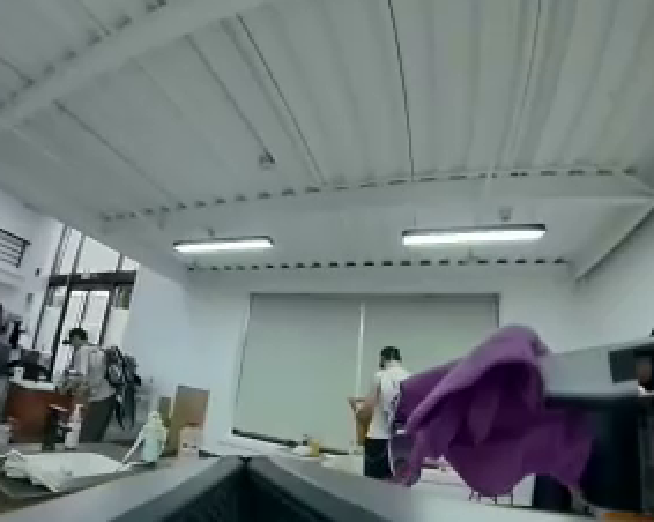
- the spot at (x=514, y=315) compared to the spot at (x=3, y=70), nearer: The spot at (x=3, y=70)
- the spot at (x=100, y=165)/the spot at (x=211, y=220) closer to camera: The spot at (x=100, y=165)
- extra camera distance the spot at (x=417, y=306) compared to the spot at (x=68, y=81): 10.5ft
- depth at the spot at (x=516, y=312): 14.4ft
